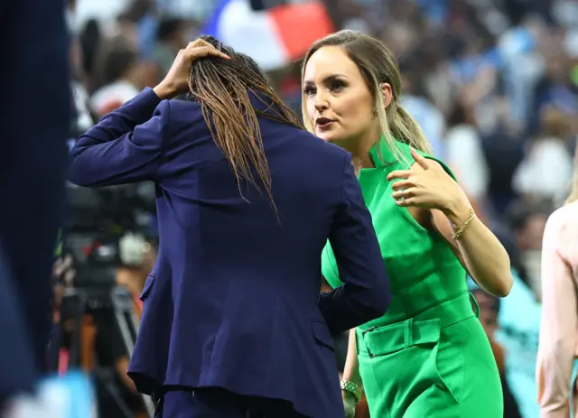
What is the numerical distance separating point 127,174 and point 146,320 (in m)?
0.38

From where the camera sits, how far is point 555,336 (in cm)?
836

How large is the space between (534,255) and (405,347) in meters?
12.8

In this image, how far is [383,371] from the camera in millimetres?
7457

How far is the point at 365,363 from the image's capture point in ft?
24.9

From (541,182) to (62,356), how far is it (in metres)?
13.9

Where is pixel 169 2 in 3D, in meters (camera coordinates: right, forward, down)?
(-1.27, 25.56, -2.19)

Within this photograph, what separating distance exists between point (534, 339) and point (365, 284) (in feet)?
19.0

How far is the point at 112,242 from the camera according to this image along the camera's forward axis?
41.2ft

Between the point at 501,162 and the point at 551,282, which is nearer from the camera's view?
the point at 551,282

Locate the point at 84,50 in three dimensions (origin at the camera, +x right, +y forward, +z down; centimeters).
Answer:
(-166, 1966, -129)

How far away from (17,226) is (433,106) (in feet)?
68.2

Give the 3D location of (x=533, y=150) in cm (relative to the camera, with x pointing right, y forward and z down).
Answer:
(260, 2570, -62)

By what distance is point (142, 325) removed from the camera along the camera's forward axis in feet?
19.9

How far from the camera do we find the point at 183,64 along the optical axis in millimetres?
6574

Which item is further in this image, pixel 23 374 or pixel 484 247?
pixel 484 247

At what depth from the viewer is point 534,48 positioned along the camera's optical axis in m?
34.4

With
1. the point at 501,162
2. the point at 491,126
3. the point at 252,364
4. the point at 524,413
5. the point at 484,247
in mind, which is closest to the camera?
the point at 252,364

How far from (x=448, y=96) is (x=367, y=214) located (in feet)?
70.7

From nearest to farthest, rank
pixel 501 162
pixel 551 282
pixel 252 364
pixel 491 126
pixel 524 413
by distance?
1. pixel 252 364
2. pixel 551 282
3. pixel 524 413
4. pixel 501 162
5. pixel 491 126

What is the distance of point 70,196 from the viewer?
1193 cm

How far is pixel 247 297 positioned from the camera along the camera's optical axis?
5879mm
